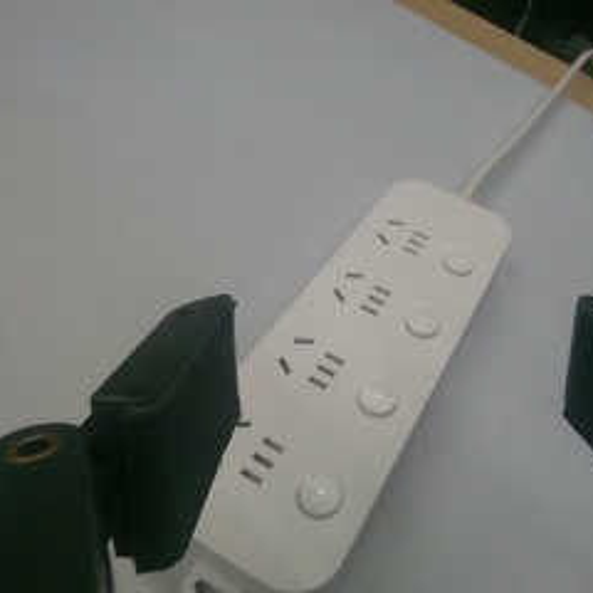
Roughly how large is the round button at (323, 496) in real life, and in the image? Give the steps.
Physical span ≈ 1.4 cm
Edge pixels: (297, 496), (342, 496)
Apparent span = 342 - 297 = 45 px
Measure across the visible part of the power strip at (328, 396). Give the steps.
Physical span ≈ 6.6 cm
Edge pixels: (249, 356), (407, 437)
Apparent span = √((407 - 249)² + (437 - 356)²) = 178 px
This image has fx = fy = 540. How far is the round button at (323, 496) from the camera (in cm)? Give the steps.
Distance from the camera = focal length · physical span / apparent span = 540 · 1.4 / 45 = 16.8 cm
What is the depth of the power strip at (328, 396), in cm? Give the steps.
Distance from the camera = focal length · physical span / apparent span = 540 · 6.6 / 178 = 20.0 cm
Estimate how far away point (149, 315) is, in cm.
24.7
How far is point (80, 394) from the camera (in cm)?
21.8
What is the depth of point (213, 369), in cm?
8.8
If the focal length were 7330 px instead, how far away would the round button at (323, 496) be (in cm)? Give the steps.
Distance from the camera = focal length · physical span / apparent span = 7330 · 1.4 / 45 = 228.0 cm
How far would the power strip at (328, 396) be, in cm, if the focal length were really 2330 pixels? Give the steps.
Distance from the camera = focal length · physical span / apparent span = 2330 · 6.6 / 178 = 86.4 cm
